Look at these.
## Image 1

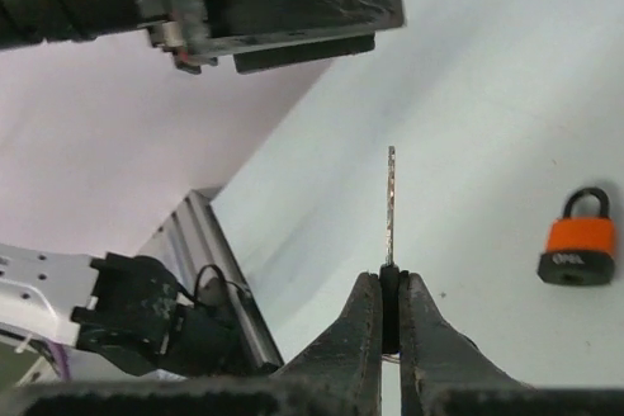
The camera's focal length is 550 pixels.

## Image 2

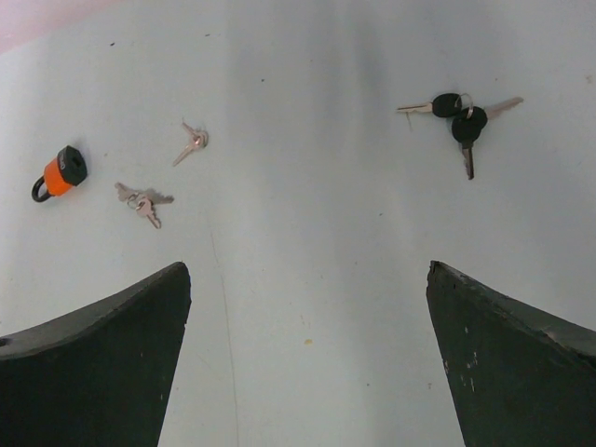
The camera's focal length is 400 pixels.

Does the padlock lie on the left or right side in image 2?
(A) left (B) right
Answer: A
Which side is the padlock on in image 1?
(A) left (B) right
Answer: B
